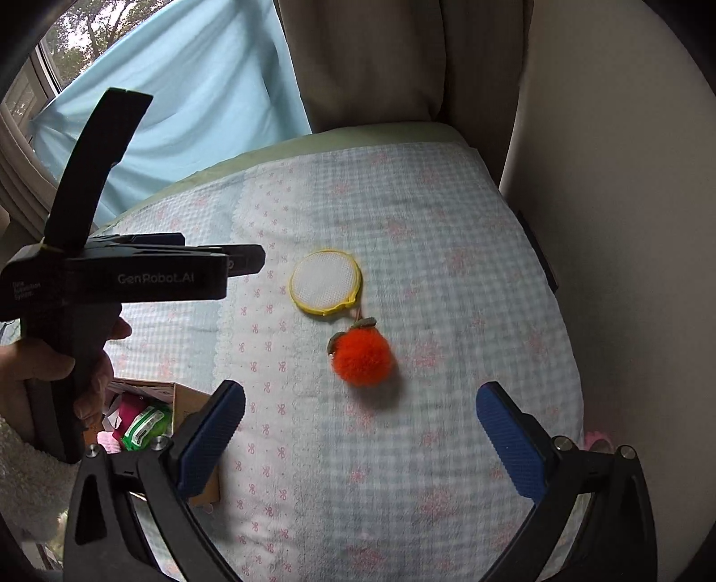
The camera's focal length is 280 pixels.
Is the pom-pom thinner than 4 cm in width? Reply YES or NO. NO
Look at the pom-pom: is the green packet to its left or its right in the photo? left
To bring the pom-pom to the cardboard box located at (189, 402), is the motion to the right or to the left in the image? left
